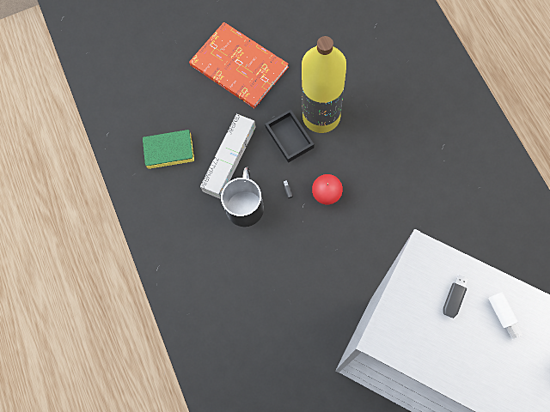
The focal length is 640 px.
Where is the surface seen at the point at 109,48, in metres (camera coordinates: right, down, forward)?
(-0.403, -0.384, 1.553)

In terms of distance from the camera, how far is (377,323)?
760 millimetres

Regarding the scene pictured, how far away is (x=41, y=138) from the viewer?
234.6 centimetres

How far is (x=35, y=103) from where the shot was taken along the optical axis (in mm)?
2389

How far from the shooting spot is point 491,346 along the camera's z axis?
0.74 metres

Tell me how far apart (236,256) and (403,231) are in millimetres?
366

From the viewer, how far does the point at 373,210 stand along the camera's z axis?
140.0 centimetres

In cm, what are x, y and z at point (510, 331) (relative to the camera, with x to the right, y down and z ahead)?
(27.3, 14.6, 74.0)

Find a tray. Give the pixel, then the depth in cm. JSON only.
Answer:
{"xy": [289, 136], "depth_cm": 145.9}

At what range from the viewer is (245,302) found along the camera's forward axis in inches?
53.34

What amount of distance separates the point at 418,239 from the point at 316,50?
1.763ft

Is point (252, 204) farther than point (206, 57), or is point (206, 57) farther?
point (206, 57)

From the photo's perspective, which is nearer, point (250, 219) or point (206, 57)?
point (250, 219)

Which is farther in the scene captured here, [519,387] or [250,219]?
[250,219]

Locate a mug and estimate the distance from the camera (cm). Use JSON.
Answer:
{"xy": [242, 201], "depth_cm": 141.7}

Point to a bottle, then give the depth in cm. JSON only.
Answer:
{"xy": [322, 86], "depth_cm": 124.4}

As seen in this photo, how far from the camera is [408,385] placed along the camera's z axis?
0.87m

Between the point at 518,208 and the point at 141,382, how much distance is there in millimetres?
1313

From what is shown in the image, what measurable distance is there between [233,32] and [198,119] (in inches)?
9.22

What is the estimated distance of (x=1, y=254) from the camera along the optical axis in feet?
7.29

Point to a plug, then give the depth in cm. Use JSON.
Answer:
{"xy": [505, 314], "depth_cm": 74.3}
